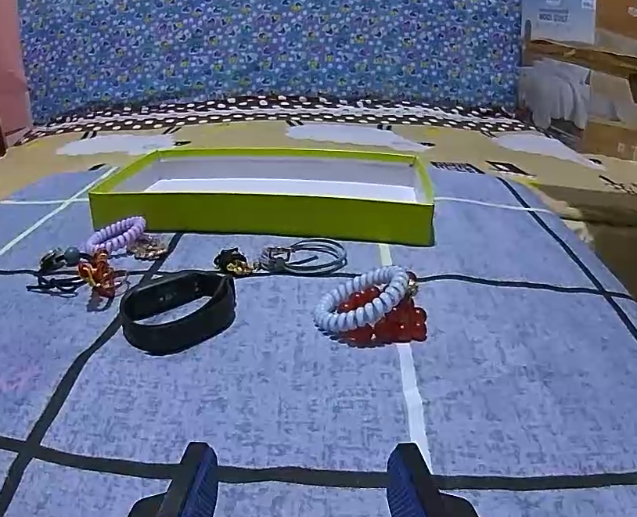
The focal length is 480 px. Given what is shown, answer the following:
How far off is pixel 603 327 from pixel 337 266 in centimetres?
17.8

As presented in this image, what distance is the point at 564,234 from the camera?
398 mm

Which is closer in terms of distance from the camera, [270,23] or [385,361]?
[385,361]

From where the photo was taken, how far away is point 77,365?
0.692 feet

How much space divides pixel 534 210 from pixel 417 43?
1210mm

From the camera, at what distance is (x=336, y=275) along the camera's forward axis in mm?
306

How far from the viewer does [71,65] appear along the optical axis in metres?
1.390

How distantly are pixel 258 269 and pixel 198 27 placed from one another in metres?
1.364

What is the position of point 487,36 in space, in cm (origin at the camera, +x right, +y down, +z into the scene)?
(56.7, -77.2, 144.8)

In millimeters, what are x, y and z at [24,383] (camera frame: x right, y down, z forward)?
(-142, 56, 196)

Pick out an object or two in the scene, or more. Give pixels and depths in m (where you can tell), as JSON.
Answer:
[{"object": "purple coil bracelet", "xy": [116, 234]}, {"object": "white coil bracelet", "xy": [363, 296]}, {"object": "empty lime-green box", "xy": [264, 218], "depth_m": 0.363}, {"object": "black wristband", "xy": [178, 303]}]

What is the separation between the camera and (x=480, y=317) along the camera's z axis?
26.4cm

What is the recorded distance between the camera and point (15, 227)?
0.397 metres

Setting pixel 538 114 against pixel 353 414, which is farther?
pixel 538 114

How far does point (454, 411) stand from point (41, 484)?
0.171 metres

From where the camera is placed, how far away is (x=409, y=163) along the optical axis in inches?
18.95

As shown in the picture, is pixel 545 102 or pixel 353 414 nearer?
pixel 353 414

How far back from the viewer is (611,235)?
0.655m
